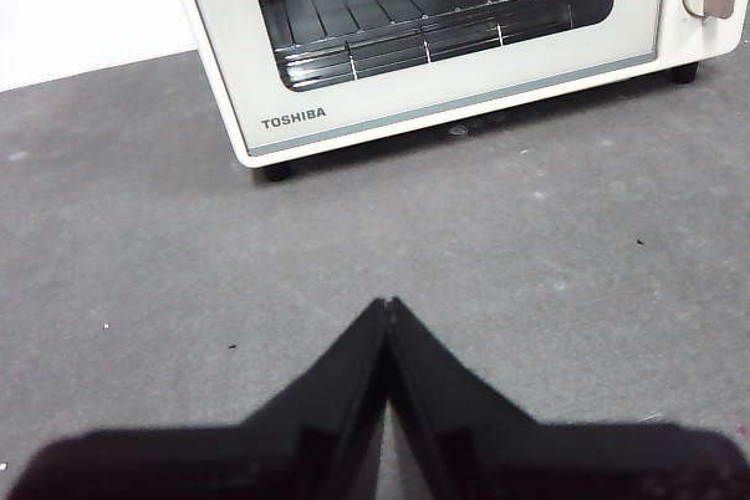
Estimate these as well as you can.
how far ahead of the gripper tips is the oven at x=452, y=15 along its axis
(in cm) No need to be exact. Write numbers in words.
twenty-six centimetres
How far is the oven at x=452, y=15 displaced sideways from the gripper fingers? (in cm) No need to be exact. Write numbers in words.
right by four centimetres
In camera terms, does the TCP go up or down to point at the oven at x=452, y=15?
up
